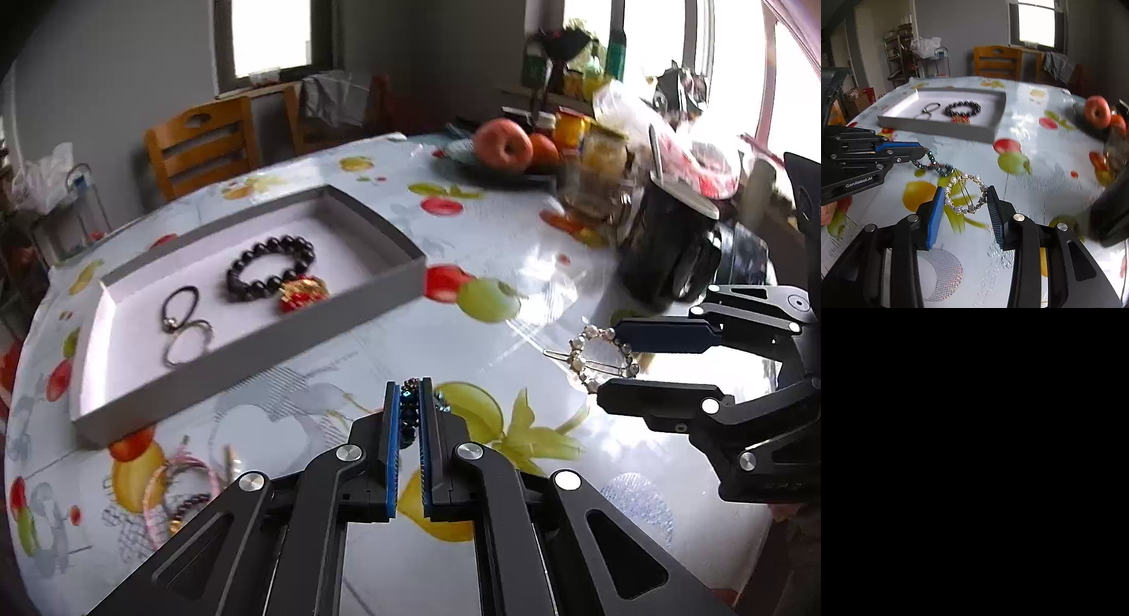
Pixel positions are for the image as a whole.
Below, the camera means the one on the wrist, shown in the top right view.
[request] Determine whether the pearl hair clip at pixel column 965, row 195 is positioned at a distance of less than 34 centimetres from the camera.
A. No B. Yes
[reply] B
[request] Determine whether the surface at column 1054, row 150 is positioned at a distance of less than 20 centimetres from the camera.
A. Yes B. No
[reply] B
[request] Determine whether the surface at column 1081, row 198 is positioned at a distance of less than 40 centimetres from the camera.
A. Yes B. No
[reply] A
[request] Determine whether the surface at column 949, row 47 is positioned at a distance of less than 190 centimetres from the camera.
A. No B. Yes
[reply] B
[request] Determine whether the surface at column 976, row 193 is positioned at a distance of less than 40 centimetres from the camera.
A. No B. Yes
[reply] B
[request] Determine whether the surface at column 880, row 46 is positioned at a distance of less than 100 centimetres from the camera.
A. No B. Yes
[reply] A
